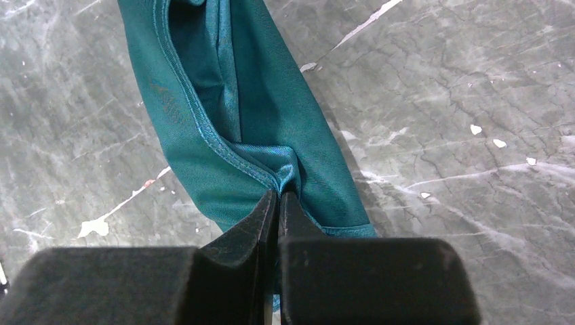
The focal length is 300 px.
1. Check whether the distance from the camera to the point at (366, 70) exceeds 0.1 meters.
yes
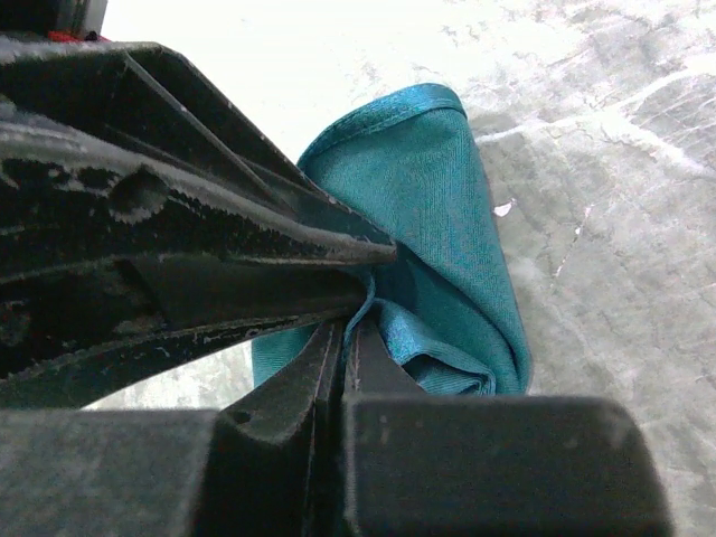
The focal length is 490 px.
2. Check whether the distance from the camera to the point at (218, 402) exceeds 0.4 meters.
no
